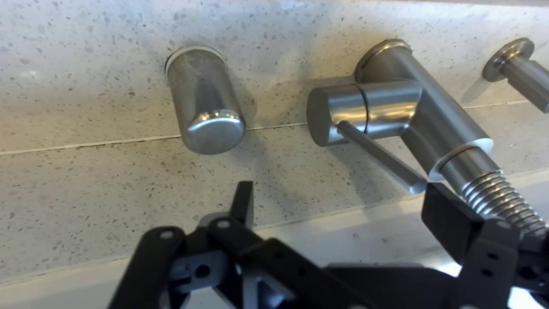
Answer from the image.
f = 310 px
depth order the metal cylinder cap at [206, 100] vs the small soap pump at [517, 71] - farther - the small soap pump
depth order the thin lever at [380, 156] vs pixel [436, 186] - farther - the thin lever at [380, 156]
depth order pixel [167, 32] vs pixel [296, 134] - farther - pixel [296, 134]
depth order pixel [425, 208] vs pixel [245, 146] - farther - pixel [245, 146]
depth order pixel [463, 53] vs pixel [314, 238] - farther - pixel [463, 53]
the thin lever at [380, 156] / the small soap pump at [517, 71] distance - 25.3 cm
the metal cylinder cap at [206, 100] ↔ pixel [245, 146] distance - 9.9 cm
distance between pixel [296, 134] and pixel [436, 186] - 17.7 cm
